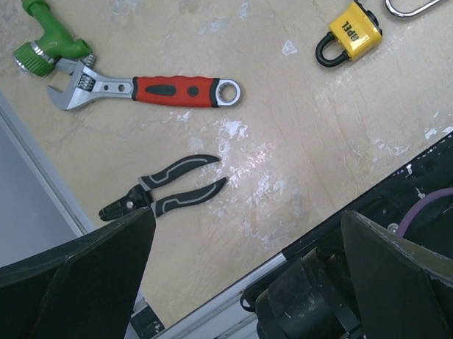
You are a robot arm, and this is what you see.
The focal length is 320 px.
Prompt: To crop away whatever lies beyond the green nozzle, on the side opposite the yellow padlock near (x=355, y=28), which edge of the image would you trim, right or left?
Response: left

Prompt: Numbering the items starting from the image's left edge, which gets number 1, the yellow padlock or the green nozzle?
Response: the green nozzle

